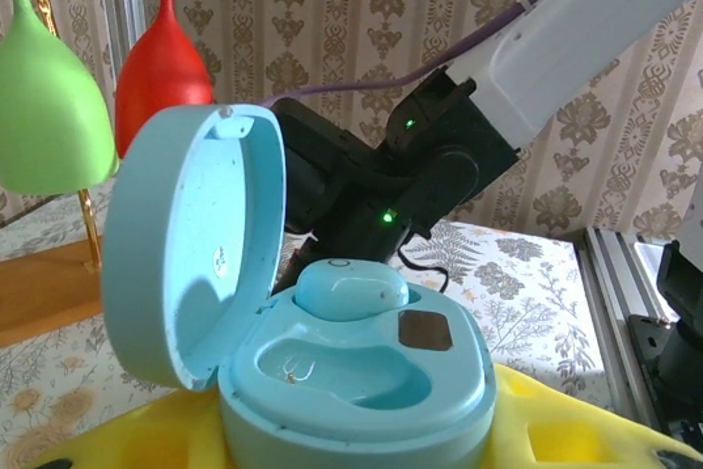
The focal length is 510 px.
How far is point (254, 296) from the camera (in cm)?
9.6
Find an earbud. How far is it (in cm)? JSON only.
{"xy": [338, 290], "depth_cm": 8.7}
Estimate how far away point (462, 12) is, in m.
0.663
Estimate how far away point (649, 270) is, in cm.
65.2
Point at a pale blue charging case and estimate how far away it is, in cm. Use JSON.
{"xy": [355, 380], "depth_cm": 7.2}
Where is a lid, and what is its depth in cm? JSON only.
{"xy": [195, 218], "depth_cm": 7.9}
